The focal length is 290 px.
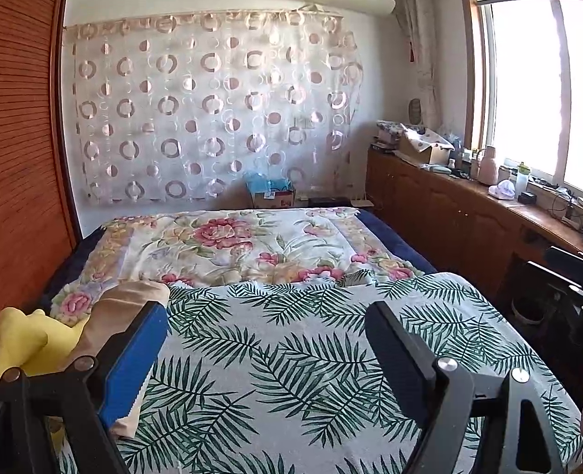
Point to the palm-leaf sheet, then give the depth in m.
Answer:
(272, 360), 0.340 m

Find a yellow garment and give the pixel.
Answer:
(27, 337)

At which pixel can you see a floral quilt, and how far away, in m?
(235, 244), 1.148 m

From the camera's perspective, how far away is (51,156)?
0.825 m

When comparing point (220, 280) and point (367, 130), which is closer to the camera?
point (220, 280)

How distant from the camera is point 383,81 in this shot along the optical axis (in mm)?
1982

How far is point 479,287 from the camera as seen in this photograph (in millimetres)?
1279

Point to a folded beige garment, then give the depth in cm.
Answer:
(120, 305), 35.7 cm

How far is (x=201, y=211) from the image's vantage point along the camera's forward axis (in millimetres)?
1432

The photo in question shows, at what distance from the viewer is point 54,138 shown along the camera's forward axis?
2.726ft

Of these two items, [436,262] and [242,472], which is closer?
[242,472]

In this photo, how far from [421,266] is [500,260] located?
51.7 cm

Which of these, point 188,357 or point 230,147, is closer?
point 188,357

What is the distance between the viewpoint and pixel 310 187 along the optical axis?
2.197m

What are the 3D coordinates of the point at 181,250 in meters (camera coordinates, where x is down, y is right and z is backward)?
(0.056, -0.433, -1.074)

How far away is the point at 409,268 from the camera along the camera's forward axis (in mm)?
1037

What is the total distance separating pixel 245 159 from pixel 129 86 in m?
1.017

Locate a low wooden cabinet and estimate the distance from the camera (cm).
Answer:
[458, 217], 140.3 cm

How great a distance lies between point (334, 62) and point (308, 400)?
2162 mm

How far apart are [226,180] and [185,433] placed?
1934 mm

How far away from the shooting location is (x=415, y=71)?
6.197ft

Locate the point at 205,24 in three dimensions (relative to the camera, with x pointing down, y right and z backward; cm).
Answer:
(-146.9, -55.5, -151.9)
